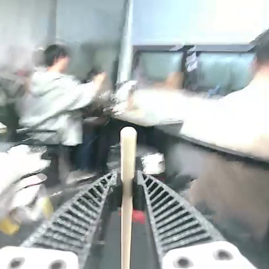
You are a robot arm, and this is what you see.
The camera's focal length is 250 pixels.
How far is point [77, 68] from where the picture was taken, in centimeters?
I'd say 318.8 cm.
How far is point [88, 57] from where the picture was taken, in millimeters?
Point [88, 57] sits about 3207 mm away.
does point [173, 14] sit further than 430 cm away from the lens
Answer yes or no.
no
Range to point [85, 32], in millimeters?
About 3135 mm.
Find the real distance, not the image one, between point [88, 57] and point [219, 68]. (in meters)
The distance is about 1.627 m.
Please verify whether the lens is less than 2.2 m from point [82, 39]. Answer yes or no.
no
